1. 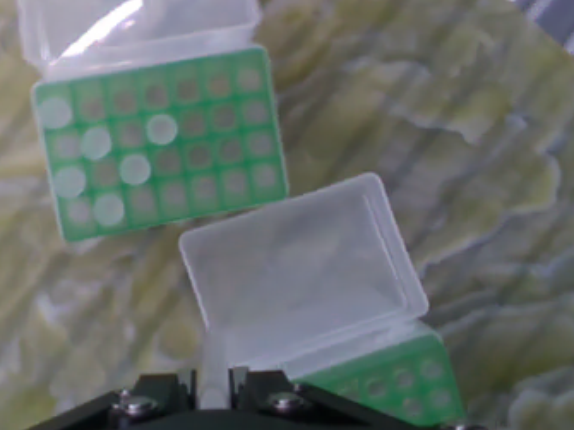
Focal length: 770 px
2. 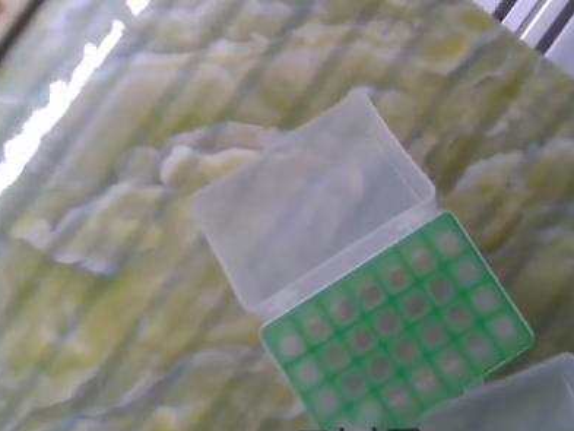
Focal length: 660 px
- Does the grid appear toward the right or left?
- Right.
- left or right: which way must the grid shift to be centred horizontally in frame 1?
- Right.
